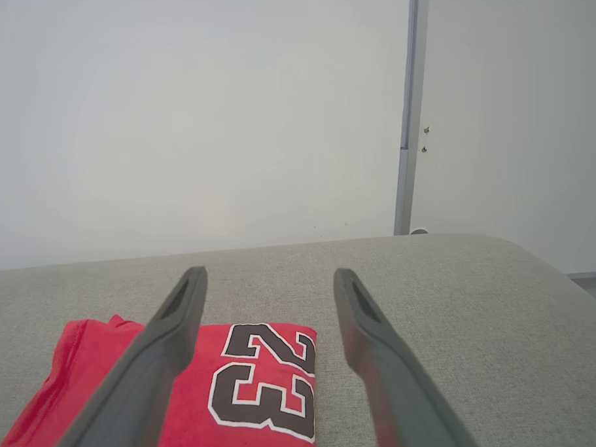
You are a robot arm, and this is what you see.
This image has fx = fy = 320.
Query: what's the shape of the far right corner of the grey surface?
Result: rounded
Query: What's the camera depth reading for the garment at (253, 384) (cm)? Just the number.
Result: 22.9
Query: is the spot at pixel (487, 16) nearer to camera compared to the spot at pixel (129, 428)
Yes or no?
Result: no
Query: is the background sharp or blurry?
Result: sharp
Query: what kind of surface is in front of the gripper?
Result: a flat, speckled grey surface
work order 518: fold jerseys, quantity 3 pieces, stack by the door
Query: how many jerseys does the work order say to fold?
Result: 3 pieces
